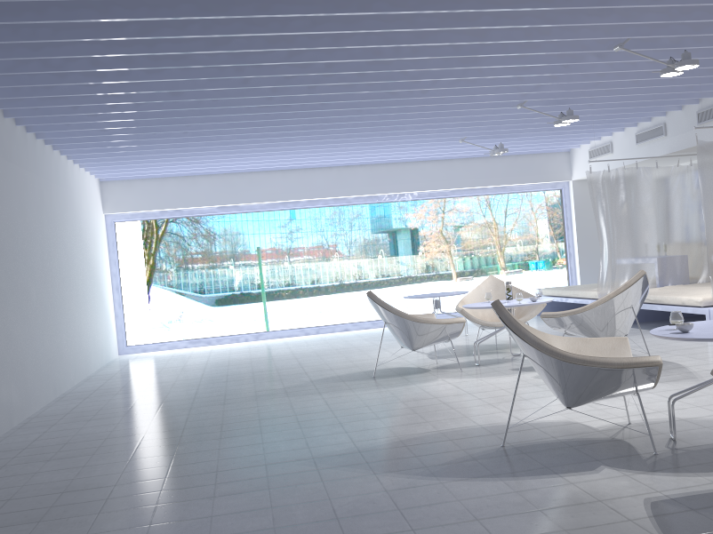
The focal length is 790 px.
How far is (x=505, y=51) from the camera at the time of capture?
584 cm

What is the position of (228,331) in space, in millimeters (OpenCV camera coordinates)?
(-2127, 1080, 13184)

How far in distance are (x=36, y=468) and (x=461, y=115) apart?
550 cm

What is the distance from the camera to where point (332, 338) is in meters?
10.8

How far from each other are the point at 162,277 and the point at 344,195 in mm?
3503

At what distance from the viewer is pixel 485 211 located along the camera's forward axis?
13.8 m

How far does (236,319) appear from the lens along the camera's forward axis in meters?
13.2

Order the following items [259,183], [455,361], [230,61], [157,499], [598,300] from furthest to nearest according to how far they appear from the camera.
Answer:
[259,183] → [455,361] → [598,300] → [230,61] → [157,499]

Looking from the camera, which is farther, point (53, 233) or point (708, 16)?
point (53, 233)

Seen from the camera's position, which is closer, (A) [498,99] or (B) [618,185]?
(A) [498,99]

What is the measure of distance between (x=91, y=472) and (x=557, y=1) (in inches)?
152

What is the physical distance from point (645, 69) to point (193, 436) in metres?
4.82

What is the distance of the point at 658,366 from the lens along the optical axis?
137 inches

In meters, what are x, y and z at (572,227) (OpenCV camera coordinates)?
(3.42, -0.62, 12.33)

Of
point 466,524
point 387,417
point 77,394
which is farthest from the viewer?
point 77,394

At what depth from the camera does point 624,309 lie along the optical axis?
20.3 feet

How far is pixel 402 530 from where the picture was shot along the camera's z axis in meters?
2.91

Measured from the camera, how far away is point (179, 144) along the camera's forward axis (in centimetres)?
892

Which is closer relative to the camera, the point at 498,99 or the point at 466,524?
the point at 466,524

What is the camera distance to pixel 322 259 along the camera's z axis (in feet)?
44.0

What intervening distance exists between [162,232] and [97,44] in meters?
8.15

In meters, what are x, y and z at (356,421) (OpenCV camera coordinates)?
(0.00, 0.99, 5.02)

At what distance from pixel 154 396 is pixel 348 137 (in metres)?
3.84
